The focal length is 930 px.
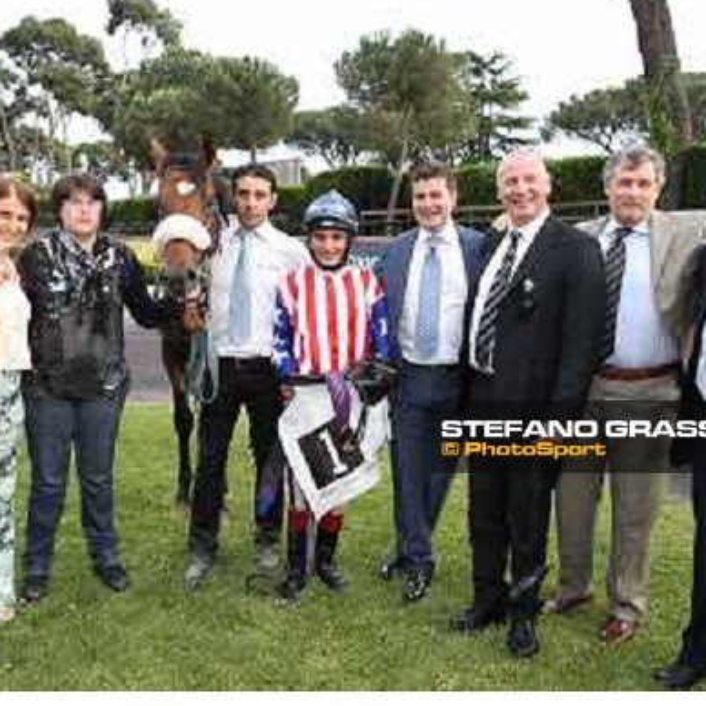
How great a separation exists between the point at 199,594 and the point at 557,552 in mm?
1539

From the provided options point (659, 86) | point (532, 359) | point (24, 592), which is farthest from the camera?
point (659, 86)

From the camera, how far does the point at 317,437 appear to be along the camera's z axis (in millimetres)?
3638

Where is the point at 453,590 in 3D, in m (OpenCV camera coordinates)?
(0.42, 0.98, 3.92)

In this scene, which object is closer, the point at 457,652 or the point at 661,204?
the point at 457,652

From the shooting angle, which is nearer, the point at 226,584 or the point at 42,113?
the point at 226,584

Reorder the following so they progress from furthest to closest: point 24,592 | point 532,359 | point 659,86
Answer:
point 659,86 → point 24,592 → point 532,359

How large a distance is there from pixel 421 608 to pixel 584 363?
4.13ft

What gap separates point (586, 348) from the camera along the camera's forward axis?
310 cm

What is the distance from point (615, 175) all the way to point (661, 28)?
1362 millimetres

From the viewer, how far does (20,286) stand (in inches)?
136

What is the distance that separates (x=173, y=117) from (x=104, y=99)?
1.40 feet

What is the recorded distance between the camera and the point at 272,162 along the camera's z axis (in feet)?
15.4

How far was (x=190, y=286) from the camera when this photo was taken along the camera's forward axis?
12.4 feet

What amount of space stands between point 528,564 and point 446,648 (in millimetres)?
421

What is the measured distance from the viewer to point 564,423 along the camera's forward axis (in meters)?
3.21

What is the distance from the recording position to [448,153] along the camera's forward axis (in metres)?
5.04

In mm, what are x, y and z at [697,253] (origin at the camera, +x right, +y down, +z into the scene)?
(1166, -336, 3193)

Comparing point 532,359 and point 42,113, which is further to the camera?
point 42,113

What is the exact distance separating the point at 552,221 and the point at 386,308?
0.73 meters

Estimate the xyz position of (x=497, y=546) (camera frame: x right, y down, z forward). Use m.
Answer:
(0.53, 0.71, 3.44)

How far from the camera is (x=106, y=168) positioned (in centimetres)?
476

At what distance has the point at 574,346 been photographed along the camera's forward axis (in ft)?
10.1
